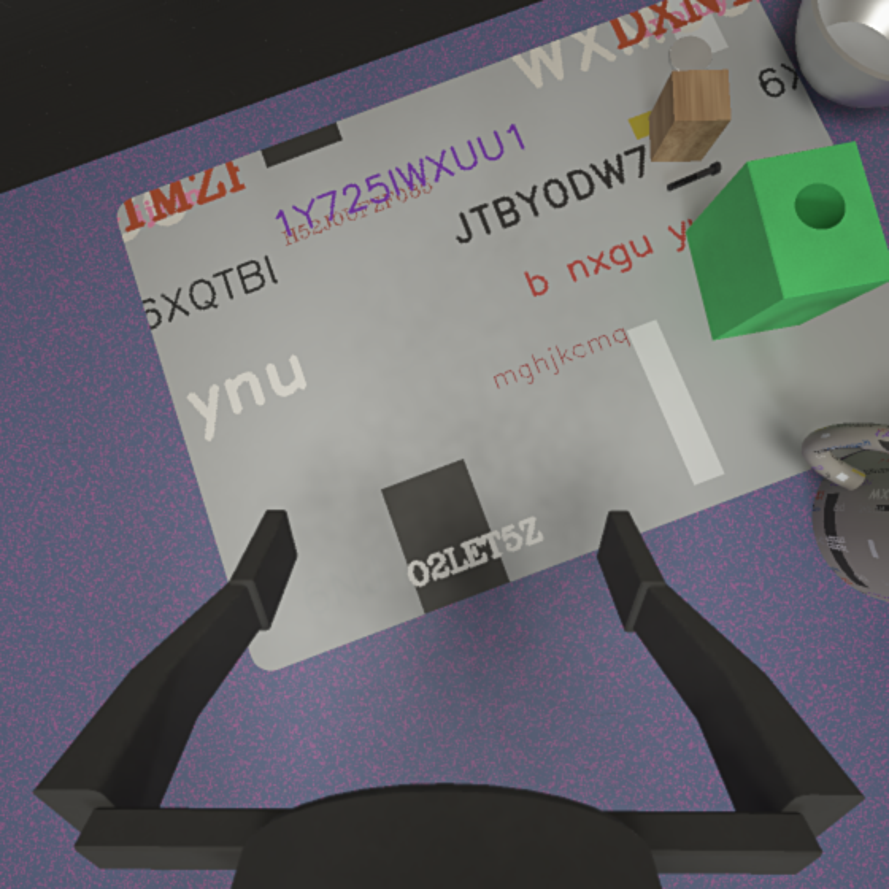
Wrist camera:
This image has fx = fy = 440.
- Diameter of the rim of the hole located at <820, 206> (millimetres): 21
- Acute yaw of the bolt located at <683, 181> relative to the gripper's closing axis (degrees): 23
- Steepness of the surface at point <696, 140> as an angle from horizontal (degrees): 90
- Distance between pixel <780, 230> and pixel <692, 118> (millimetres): 80
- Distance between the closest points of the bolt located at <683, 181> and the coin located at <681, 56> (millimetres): 55
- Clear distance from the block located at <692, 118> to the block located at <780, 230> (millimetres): 38
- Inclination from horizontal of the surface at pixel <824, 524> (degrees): 87
